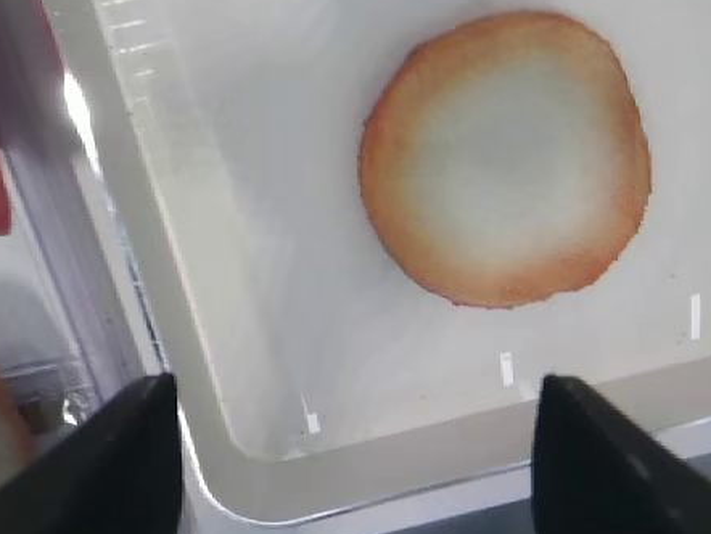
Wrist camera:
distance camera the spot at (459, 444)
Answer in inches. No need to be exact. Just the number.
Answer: 12
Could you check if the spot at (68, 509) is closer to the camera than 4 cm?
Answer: Nope.
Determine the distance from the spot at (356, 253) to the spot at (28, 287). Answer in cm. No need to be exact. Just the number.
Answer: 11
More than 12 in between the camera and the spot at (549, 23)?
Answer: Nope.
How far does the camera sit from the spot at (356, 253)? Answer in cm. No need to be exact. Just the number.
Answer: 27
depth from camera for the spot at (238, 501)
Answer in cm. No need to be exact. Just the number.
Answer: 29
